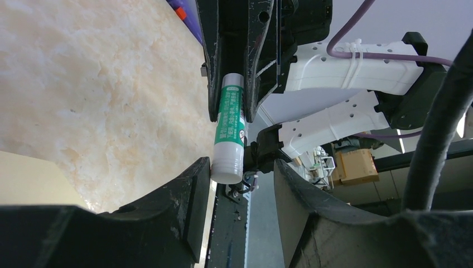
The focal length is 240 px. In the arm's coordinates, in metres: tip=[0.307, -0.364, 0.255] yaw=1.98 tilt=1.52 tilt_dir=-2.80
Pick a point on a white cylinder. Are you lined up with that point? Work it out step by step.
White cylinder: at (227, 162)
Spot straight below the gripper: (63, 222)
Offset right in the image ≈ -0.009 m (measured parallel to the ground, though from here the point appears right of the landing spot)
Offset up in the image ≈ -0.001 m
Image right, in the arm's axes = (cos(yaw), sin(yaw)) = (cos(1.98), sin(1.98)) = (-0.398, 0.917)
Image up, in the arm's axes = (-sin(yaw), cos(yaw)) = (-0.917, -0.398)
Move = offset right * image right + offset up * image up = -0.009 * (-0.398, 0.917) + (-0.001) * (-0.917, -0.398) = (0.004, -0.008) m
Goal = tip + move = (0.307, -0.364) + (0.004, -0.008) = (0.311, -0.372) m
Length of the move = sqrt(0.004^2 + (-0.008)^2) = 0.009 m
Lined up (within 0.02 m)? 0.009 < 0.02, so yes
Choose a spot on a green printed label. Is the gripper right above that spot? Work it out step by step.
Green printed label: at (230, 127)
Spot straight below the gripper: (63, 222)
Offset right in the image ≈ -0.011 m (measured parallel to the ground, though from here the point appears right of the landing spot)
Offset up in the image ≈ 0.023 m
Image right, in the arm's axes = (cos(yaw), sin(yaw)) = (cos(1.98), sin(1.98)) = (-0.398, 0.917)
Image up, in the arm's axes = (-sin(yaw), cos(yaw)) = (-0.917, -0.398)
Move = offset right * image right + offset up * image up = -0.011 * (-0.398, 0.917) + 0.023 * (-0.917, -0.398) = (-0.017, -0.019) m
Goal = tip + move = (0.307, -0.364) + (-0.017, -0.019) = (0.290, -0.383) m
Length of the move = sqrt((-0.017)^2 + (-0.019)^2) = 0.025 m
Lined up (within 0.02 m)? 0.025 >= 0.02, so no
